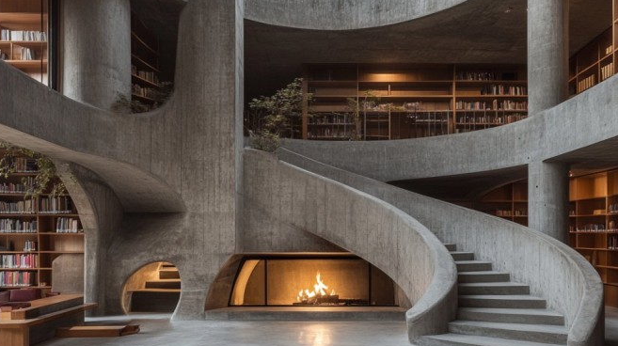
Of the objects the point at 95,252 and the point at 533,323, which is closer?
the point at 533,323

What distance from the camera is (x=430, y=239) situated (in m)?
8.51

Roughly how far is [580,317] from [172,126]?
6.98m

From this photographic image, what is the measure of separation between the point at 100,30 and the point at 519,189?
11.0 m

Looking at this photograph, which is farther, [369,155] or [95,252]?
[369,155]

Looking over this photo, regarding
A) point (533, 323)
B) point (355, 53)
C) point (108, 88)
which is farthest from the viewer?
point (355, 53)

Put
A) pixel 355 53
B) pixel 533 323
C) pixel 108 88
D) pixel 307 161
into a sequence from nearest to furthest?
pixel 533 323 < pixel 108 88 < pixel 307 161 < pixel 355 53

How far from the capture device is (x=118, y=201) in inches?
429

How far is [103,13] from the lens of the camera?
9.91m

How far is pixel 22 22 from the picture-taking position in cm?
1085

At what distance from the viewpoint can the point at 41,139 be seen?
730 cm

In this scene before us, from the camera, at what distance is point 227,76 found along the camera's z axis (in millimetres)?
10389

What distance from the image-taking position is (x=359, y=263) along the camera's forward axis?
12.7 meters

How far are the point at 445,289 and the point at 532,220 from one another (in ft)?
11.7

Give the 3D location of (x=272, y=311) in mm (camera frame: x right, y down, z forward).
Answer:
(-609, 2316, 9987)

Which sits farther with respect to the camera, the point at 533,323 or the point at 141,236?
the point at 141,236

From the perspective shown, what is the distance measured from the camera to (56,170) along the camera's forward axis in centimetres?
937

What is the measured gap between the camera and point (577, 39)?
1475 cm

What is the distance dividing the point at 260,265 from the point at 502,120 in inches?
305

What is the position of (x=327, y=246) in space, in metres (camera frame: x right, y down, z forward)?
(0.34, 1.34, 10.80)

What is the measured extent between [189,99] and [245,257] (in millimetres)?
3337

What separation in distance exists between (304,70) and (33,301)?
10791 millimetres

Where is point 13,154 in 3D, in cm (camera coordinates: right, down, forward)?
(-443, -28, 905)
